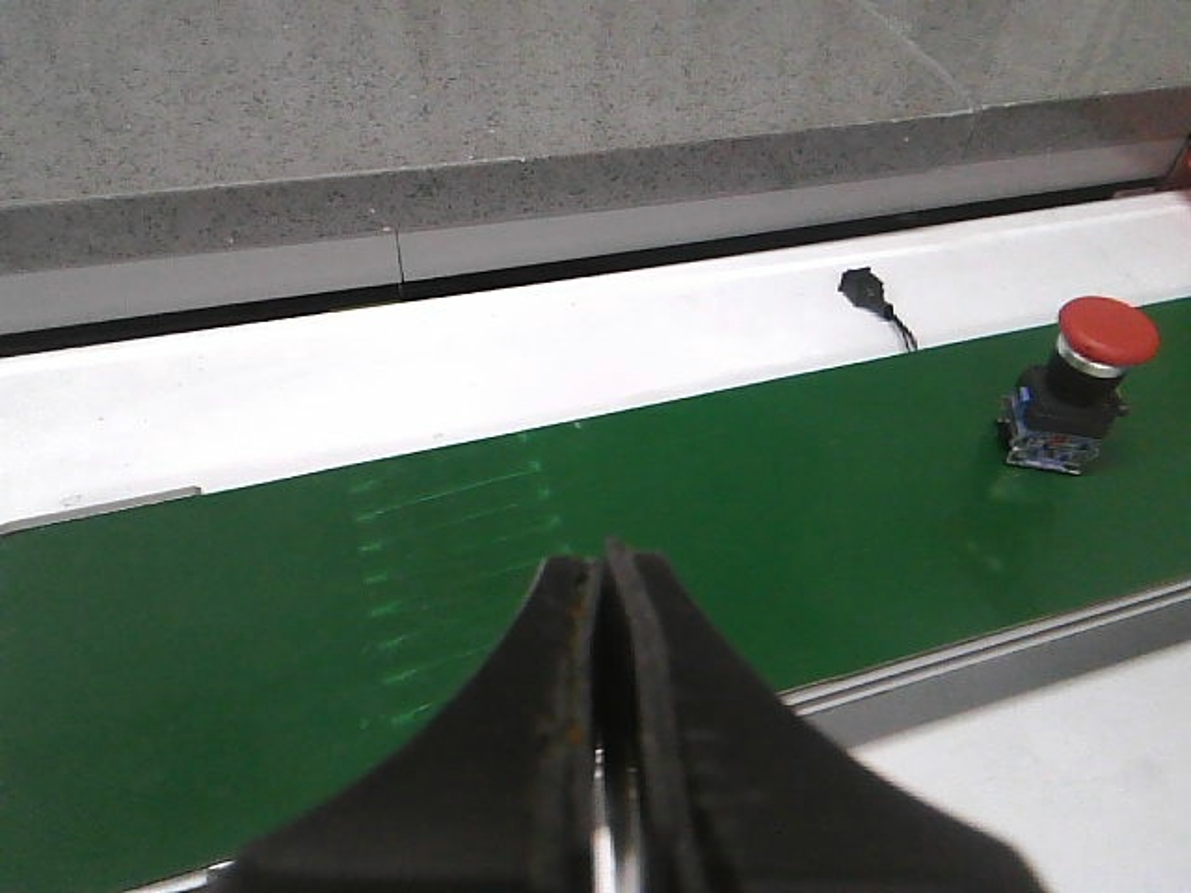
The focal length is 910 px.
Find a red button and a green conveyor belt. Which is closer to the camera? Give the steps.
Red button: at (1110, 333), depth ≈ 36.1 cm
Green conveyor belt: at (216, 655), depth ≈ 32.7 cm
Comparison: 32.7 < 36.1
Closer to the camera: green conveyor belt
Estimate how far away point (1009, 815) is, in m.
0.371
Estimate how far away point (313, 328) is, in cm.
54.9
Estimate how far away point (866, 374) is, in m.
0.443
